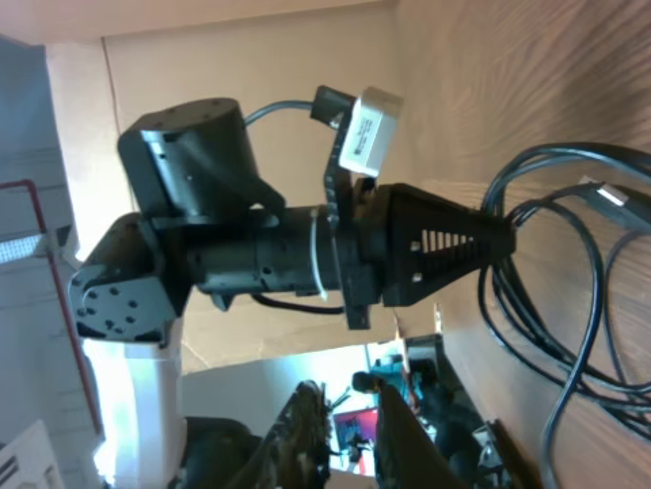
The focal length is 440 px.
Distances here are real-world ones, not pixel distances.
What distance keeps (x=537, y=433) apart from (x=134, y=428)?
1.257 feet

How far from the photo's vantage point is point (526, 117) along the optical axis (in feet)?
1.181

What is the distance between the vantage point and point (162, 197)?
257 mm

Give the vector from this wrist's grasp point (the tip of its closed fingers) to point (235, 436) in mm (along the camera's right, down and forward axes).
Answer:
(-96, 157, 352)

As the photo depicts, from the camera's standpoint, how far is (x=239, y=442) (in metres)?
0.443

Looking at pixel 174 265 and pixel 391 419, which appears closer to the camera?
pixel 391 419

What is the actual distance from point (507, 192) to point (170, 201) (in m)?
0.320

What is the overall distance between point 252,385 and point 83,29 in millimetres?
2808

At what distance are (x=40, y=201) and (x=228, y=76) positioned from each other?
272.8 centimetres

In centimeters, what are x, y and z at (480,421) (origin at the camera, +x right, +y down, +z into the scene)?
(24.2, 27.5, 66.7)

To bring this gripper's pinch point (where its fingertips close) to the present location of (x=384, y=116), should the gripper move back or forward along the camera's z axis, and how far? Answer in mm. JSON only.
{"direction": "forward", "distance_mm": 128}

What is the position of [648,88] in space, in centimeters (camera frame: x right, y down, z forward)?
(16.9, -8.1, 21.5)

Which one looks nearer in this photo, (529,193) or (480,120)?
(529,193)

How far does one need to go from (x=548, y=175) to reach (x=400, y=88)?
0.652 m

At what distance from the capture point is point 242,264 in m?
0.274

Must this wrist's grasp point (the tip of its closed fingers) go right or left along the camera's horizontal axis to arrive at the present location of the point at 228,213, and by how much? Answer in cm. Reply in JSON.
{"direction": "left", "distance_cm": 6.3}

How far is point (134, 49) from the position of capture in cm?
90.3

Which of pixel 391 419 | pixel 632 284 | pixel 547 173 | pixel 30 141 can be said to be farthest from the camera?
pixel 30 141

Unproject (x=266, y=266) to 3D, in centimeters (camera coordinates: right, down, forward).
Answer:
(-3.5, 1.4, 27.2)

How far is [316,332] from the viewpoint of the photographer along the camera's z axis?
1.030m

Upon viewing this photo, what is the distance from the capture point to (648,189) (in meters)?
0.226

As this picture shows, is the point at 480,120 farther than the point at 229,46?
No

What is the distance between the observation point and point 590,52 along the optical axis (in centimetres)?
26.0

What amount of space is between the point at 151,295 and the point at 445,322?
65.4cm

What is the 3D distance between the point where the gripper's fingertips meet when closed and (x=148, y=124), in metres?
0.208

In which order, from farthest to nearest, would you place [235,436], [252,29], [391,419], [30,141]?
[30,141]
[252,29]
[235,436]
[391,419]

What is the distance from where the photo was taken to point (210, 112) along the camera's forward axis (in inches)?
9.81
